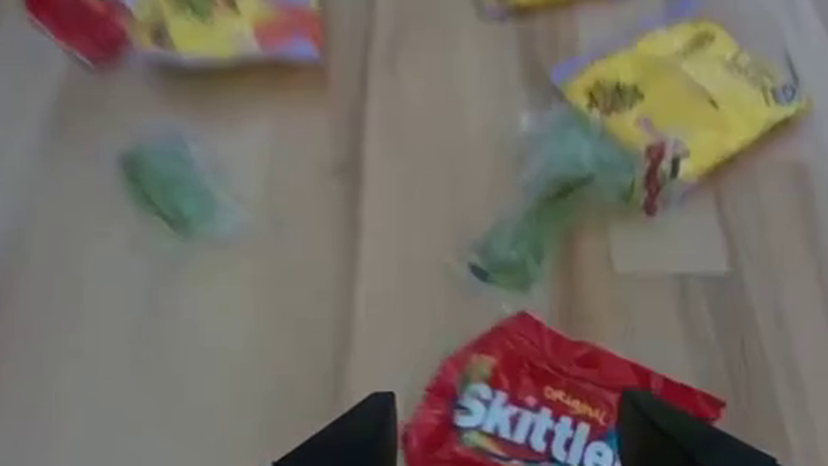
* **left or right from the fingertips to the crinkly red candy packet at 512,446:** Right
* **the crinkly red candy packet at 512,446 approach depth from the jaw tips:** 6 centimeters
